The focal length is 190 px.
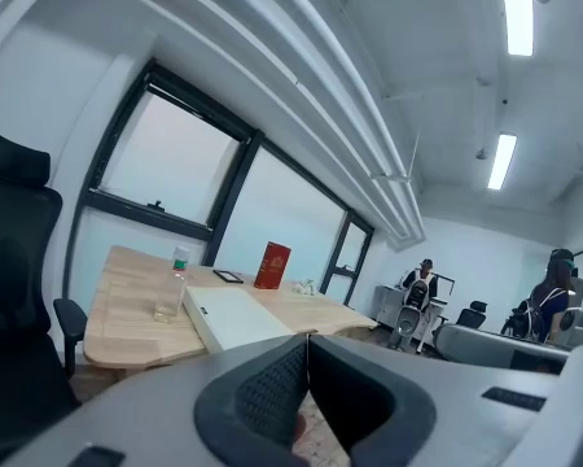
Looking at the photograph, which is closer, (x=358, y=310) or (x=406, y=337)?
(x=406, y=337)

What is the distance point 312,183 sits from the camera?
199.1cm

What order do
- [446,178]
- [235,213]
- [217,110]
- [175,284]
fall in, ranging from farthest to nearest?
[446,178], [235,213], [217,110], [175,284]

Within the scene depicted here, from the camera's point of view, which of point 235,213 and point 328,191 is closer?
point 235,213

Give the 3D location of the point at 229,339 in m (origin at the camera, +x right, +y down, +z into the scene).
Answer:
(-0.144, 0.240, 0.408)

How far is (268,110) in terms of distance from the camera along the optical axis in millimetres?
1193

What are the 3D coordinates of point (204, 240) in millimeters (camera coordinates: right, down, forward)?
(-647, 50, 1397)

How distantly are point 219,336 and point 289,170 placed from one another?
5.349 ft

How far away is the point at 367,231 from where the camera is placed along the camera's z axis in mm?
2960

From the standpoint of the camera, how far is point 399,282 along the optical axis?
323.5 cm

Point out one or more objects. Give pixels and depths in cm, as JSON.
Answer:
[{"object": "folder", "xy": [235, 317], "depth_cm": 52.2}]

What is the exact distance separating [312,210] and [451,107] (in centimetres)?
203.4

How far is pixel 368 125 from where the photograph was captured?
1199mm

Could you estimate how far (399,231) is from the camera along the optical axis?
3.183 metres

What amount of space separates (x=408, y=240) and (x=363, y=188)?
6.379ft

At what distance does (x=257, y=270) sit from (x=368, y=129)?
149.1 centimetres

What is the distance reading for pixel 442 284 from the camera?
8.838 ft

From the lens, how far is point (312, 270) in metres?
2.349
